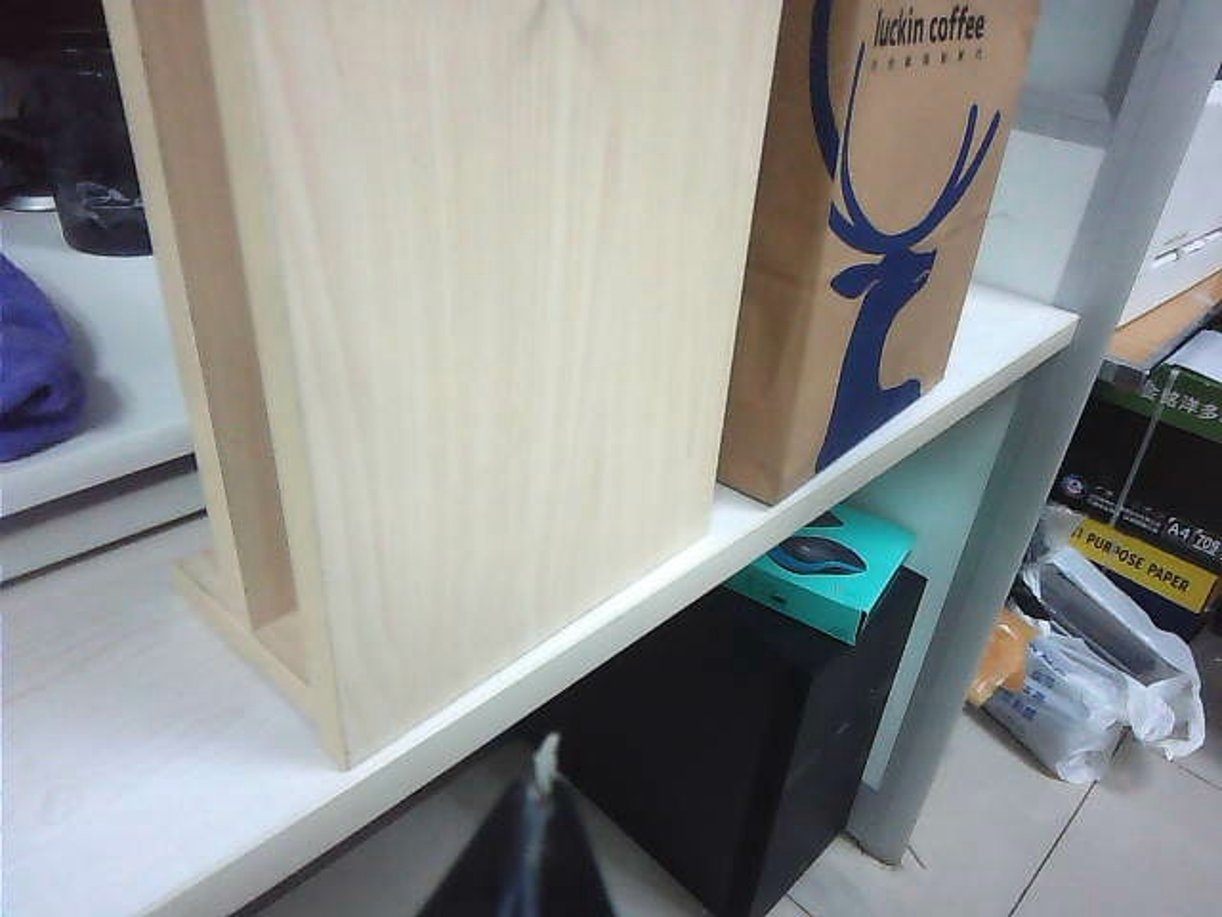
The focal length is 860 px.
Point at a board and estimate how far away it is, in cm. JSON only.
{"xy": [478, 346], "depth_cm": 25.4}
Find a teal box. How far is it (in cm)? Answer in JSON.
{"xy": [831, 562], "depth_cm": 82.7}
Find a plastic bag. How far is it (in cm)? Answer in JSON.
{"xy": [1098, 671], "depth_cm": 127.6}
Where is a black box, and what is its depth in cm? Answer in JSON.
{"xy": [747, 746], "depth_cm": 87.6}
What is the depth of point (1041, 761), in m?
1.30
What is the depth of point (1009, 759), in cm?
129.9
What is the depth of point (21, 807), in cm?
26.0
